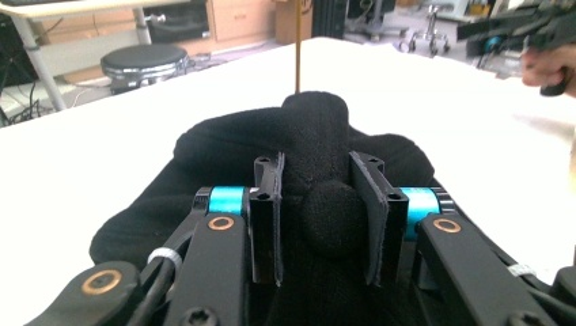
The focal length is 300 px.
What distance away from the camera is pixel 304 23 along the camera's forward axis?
9.674ft

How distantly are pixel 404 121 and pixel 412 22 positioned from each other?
404.0cm

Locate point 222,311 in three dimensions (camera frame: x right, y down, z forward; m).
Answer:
(-0.010, 0.023, 0.046)

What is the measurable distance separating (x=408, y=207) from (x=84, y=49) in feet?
6.509

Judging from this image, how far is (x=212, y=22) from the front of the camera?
2.750m

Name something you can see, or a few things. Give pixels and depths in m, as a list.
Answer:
- cap (319,189): 0.096 m

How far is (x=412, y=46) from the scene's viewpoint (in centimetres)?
303.8

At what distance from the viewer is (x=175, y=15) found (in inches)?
99.44

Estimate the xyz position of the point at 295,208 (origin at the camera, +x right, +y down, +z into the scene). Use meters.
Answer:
(0.002, 0.015, 0.095)

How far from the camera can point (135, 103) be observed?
0.427m

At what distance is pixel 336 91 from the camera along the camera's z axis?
46.8 centimetres

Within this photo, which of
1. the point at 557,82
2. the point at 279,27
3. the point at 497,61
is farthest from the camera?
the point at 279,27

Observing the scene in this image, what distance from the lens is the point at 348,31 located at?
3.523 meters

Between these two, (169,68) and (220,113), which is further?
(169,68)

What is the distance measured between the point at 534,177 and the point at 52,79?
1864 mm

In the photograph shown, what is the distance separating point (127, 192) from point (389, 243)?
0.261 meters

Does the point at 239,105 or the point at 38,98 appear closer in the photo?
the point at 239,105

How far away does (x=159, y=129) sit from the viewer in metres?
0.367
